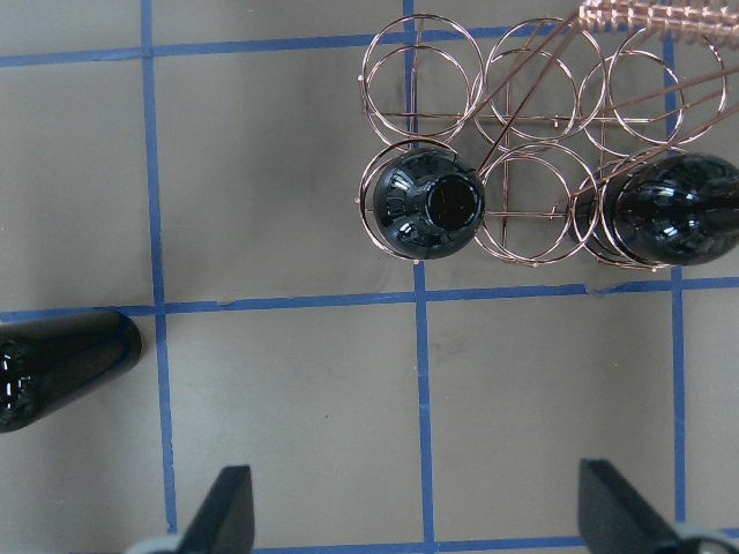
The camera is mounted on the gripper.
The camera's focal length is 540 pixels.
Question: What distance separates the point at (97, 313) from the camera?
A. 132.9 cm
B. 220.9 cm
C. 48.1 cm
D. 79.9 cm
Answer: C.

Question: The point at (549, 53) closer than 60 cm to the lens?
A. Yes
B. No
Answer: A.

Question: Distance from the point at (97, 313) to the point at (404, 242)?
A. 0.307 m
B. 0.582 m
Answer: A.

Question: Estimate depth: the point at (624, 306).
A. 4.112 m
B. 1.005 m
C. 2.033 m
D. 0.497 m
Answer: D.

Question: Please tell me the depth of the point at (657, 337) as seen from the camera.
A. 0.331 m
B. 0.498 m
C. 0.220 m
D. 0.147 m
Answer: B.

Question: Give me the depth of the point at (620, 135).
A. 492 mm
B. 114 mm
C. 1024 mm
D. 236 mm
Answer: A.

